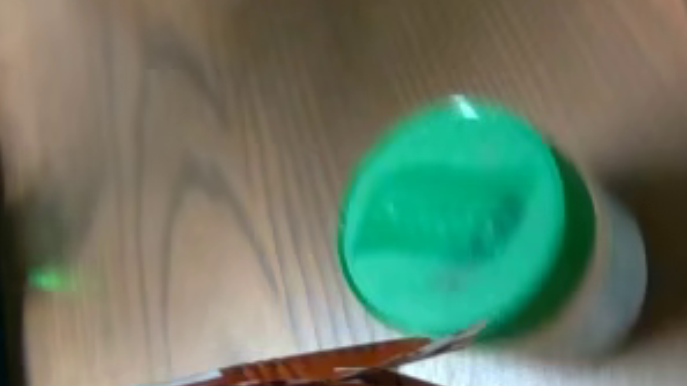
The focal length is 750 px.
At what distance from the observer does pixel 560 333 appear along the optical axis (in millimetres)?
210

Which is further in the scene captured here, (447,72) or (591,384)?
(447,72)

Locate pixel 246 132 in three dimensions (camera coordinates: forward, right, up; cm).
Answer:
(37.5, -4.9, 3.0)

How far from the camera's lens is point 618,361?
0.250m

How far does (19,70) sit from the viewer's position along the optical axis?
0.522 meters

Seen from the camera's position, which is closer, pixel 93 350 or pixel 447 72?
pixel 447 72

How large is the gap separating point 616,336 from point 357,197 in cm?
9.3

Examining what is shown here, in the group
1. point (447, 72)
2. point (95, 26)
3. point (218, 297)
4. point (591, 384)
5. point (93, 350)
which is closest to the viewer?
point (591, 384)

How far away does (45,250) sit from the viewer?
44.8 cm

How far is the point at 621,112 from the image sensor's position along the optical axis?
10.76 inches

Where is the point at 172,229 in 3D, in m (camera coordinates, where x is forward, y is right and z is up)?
(0.387, -0.090, -0.019)

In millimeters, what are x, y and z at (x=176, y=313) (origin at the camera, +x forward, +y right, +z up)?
(369, -84, -61)

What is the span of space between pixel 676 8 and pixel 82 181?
0.324m

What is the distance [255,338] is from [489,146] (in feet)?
0.567

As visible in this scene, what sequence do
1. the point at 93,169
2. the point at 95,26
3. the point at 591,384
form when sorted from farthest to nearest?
the point at 95,26
the point at 93,169
the point at 591,384

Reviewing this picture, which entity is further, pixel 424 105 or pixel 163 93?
pixel 163 93

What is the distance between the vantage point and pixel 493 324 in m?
0.188

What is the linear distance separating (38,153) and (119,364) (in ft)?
0.572

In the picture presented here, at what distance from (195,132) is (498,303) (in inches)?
9.68

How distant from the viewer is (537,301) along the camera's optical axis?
18.8 centimetres

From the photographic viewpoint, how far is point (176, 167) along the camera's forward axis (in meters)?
0.397

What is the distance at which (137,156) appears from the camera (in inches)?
16.52

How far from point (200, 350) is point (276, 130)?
11.2cm
